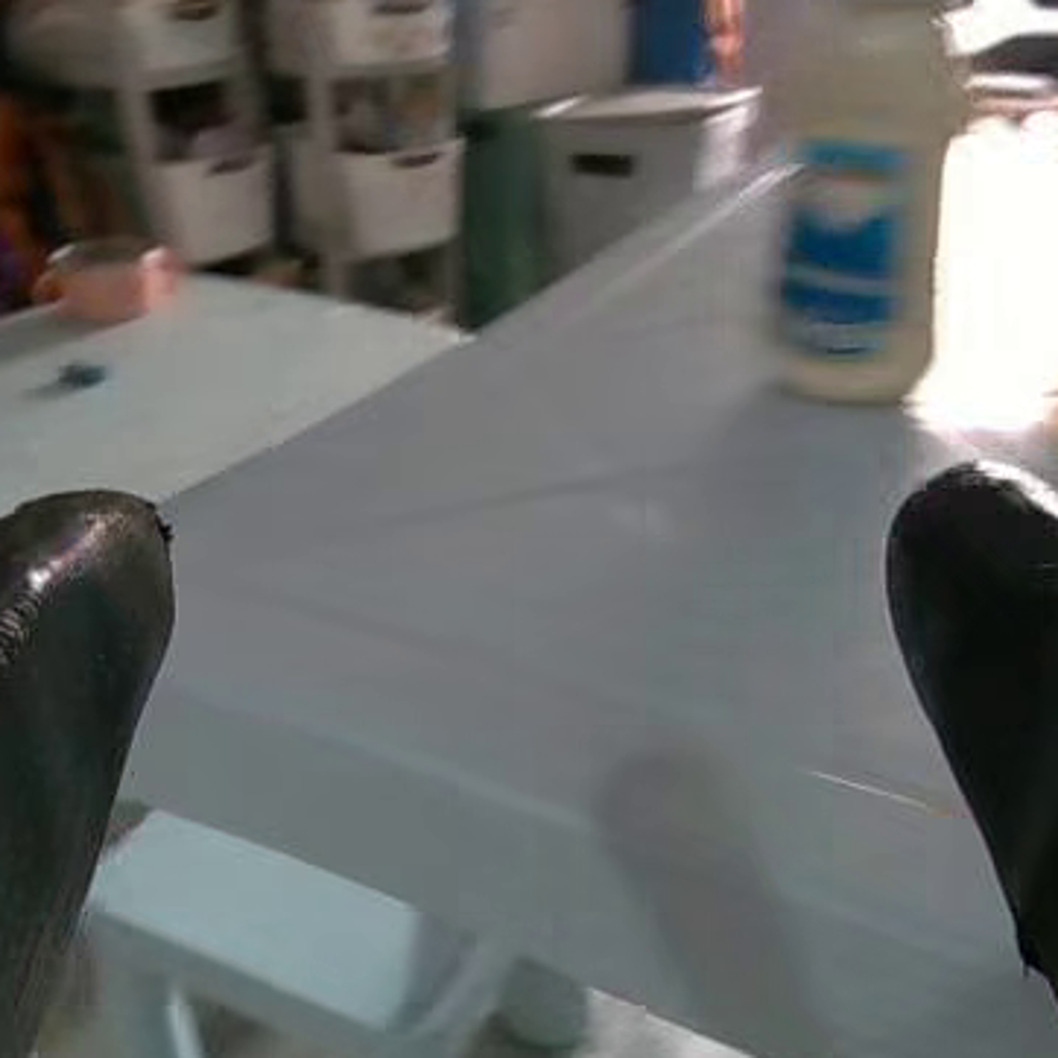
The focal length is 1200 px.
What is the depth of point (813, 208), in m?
0.37
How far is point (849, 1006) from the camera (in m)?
0.20
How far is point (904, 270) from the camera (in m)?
0.37
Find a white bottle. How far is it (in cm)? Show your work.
Pixel: (878, 94)
Endpoints: (798, 157), (943, 171)
Size in the image = sqrt((943 - 798)^2 + (171 - 157)^2) = 146 px
True size: about 4.3 cm
Depth = focal length * true size / size in the image = 1200 * 4.3 / 146 = 35.3 cm
